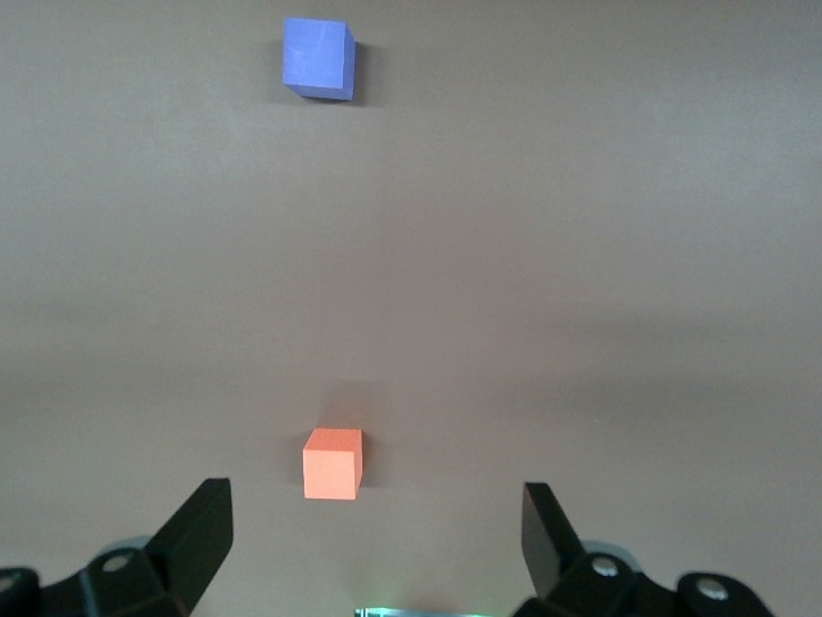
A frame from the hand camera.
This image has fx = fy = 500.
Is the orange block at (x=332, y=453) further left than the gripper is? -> yes
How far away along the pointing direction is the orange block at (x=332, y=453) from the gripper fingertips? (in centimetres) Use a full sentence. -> Looking down the gripper's axis, the fingertips are behind the orange block at (x=332, y=453) by 39.7 centimetres.
